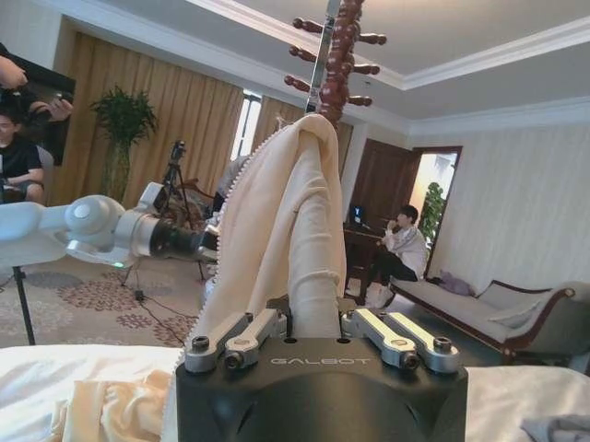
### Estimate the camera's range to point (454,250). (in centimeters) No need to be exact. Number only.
423

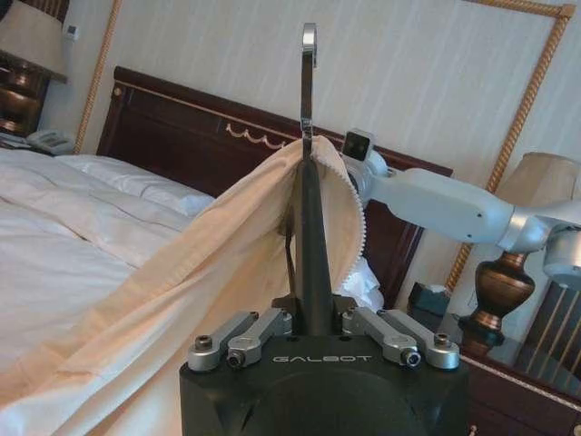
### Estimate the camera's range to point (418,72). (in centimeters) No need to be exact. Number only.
168

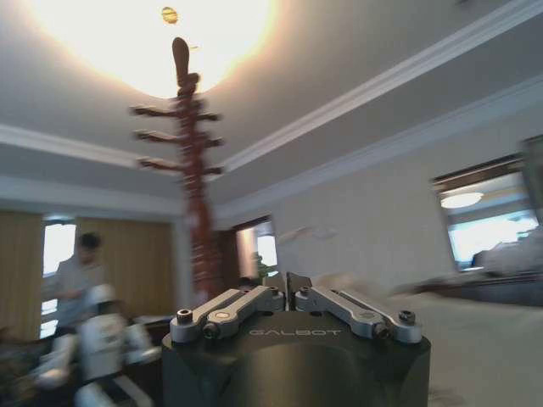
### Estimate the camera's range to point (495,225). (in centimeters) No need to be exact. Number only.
293

